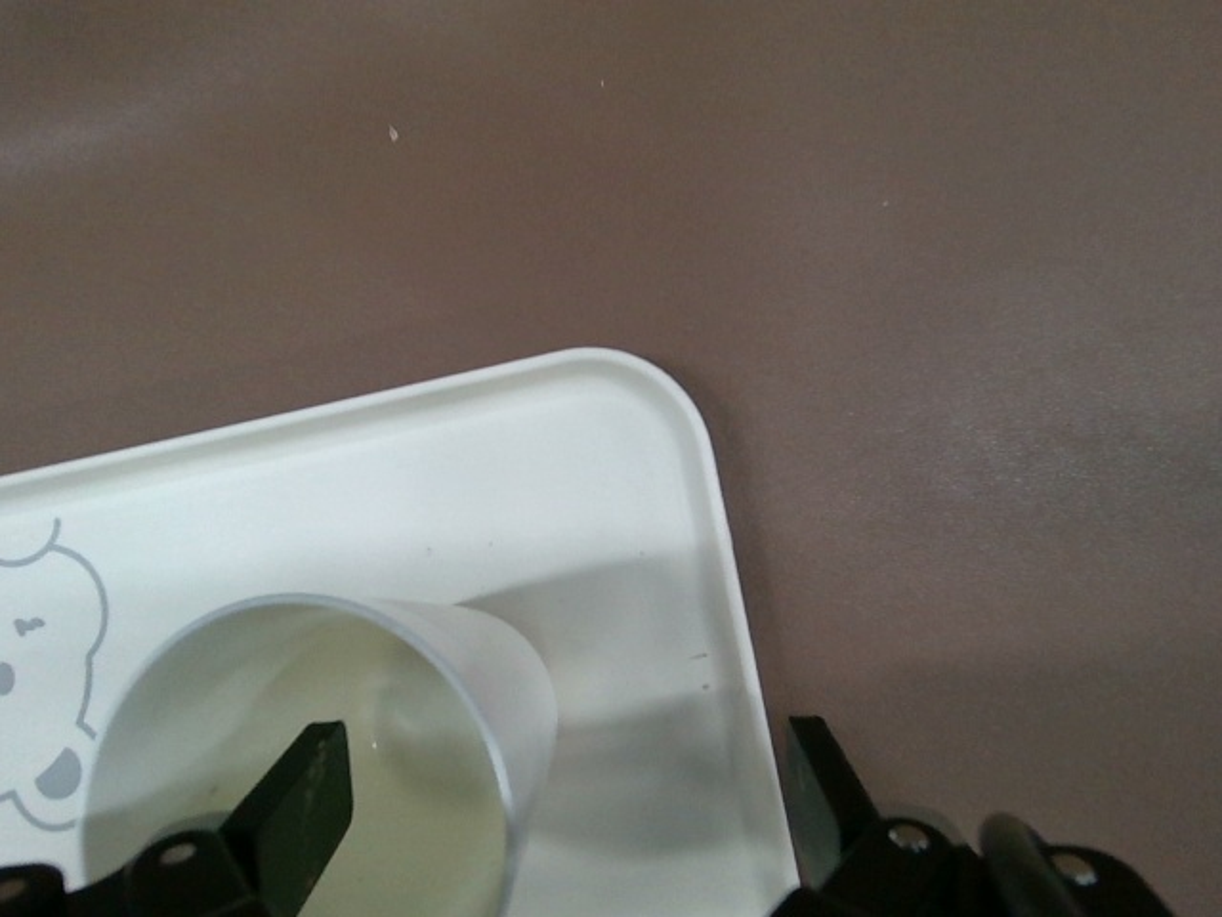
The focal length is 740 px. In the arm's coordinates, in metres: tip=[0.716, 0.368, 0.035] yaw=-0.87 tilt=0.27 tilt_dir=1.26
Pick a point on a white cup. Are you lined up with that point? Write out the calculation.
White cup: at (434, 744)
Going straight down, the gripper lands at: (593, 699)
Error right in the image ≈ -0.044 m
Error up in the image ≈ -0.012 m
Image right, in the arm's axes = (cos(yaw), sin(yaw)) = (cos(-0.87), sin(-0.87)) = (0.645, -0.764)
Image up, in the arm's axes = (-sin(yaw), cos(yaw)) = (0.764, 0.645)
Move = error right · image right + error up · image up = -0.044 · (0.645, -0.764) + (-0.012) · (0.764, 0.645) = (-0.038, 0.026) m
Goal = tip + move = (0.716, 0.368) + (-0.038, 0.026) = (0.678, 0.394) m
Length of the move = √((-0.038)² + 0.026²) = 0.046 m
Lined up (within 0.02 m)? 0.046 ≥ 0.02, so no
